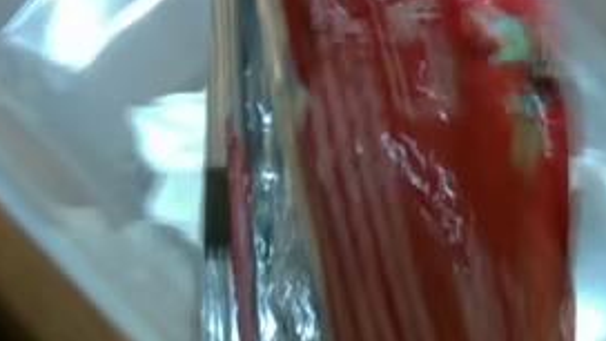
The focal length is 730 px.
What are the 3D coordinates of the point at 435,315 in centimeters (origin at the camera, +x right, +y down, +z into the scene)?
(1.6, 1.7, 8.4)

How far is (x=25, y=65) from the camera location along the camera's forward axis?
13.07 inches

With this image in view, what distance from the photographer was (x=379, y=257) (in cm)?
8.5

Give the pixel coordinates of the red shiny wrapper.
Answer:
(411, 181)

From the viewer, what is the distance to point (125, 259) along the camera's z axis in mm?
320

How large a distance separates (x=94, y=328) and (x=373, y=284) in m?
0.261

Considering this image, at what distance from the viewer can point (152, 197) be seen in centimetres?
31.9

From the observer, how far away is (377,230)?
86mm

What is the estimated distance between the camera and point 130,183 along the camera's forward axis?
32.1 cm

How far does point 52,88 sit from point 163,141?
5.6cm

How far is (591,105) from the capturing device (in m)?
0.297

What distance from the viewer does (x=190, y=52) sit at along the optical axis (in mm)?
323

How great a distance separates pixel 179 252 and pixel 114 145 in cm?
5.5

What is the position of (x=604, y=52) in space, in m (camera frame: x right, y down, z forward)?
(0.123, -0.048, 0.293)

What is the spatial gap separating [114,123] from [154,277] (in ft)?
0.227
